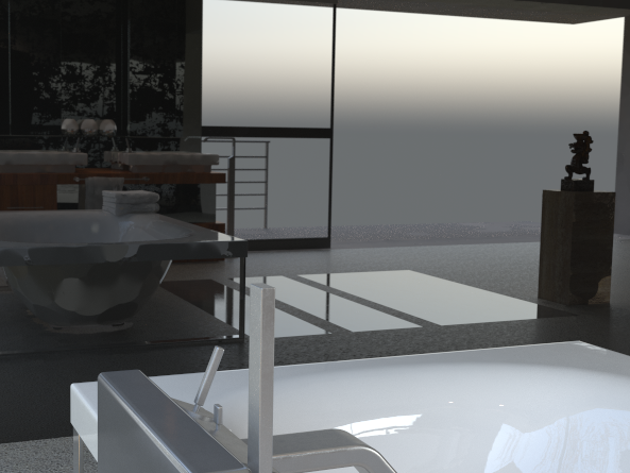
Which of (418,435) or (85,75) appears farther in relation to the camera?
(85,75)

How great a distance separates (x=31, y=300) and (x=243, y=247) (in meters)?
0.76

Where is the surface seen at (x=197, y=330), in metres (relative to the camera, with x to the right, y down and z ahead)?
(-0.41, 0.33, 3.29)

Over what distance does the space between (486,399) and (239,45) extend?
5.39ft

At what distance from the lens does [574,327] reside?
158 inches

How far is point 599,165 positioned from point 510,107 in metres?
0.51

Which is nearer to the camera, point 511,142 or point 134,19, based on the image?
point 134,19

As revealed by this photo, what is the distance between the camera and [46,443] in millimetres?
3054

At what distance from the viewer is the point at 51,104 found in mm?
2991

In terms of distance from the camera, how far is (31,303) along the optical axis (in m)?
3.03

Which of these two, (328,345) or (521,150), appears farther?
(521,150)

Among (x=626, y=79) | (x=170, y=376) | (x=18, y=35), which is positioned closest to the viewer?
(x=170, y=376)

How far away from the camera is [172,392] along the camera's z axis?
1888 mm

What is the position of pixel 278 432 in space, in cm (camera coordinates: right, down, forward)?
(-7, 39, 188)

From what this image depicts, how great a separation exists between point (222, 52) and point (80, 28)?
0.50 meters

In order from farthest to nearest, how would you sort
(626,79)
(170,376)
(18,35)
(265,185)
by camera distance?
(626,79) → (265,185) → (18,35) → (170,376)

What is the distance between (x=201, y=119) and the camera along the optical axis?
3.22m

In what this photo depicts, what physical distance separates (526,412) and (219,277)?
1.45 meters

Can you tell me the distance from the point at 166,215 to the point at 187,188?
4.6 inches

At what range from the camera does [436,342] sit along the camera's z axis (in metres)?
3.73

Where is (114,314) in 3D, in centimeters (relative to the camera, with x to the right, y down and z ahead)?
(-68, 26, 315)

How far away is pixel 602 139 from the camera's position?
157 inches

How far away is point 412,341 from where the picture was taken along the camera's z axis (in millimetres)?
3686
